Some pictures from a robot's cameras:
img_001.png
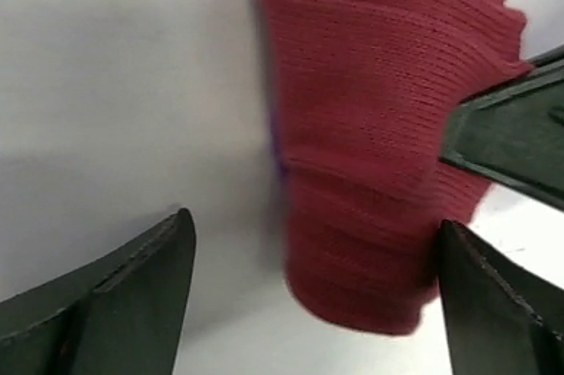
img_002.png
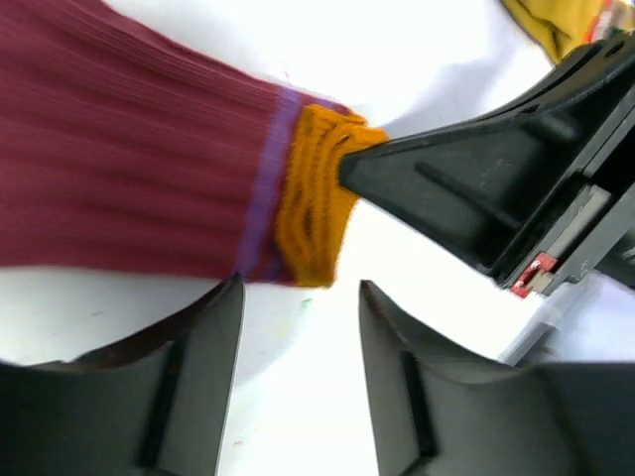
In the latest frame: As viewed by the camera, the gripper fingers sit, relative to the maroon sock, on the right.
